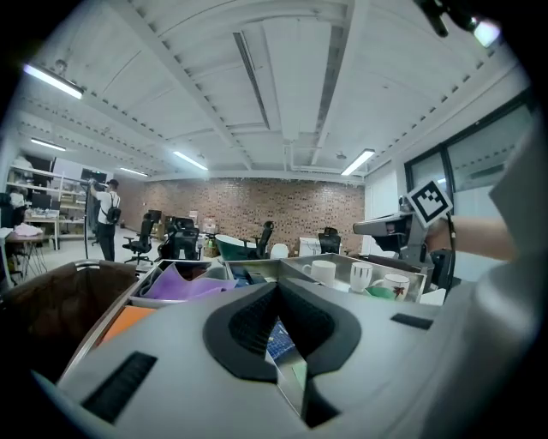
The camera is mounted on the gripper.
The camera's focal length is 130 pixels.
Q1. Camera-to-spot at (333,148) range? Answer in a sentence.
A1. The camera is 2.52 m from the spot at (333,148).

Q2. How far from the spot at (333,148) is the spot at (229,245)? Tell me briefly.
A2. Approximately 3.25 m.

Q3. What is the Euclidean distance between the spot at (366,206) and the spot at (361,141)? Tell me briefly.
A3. Straight line: 1.90 m.

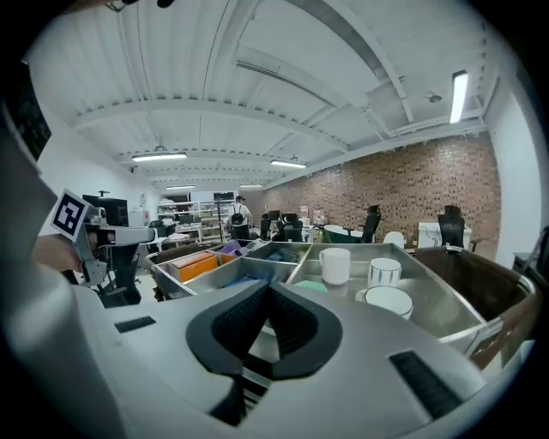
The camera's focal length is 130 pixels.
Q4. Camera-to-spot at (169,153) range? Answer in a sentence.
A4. The camera is 1.92 m from the spot at (169,153).

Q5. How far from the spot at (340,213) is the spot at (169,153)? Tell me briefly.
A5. Approximately 4.33 m.

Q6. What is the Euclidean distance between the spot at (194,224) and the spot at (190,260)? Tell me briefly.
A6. Straight line: 5.25 m.

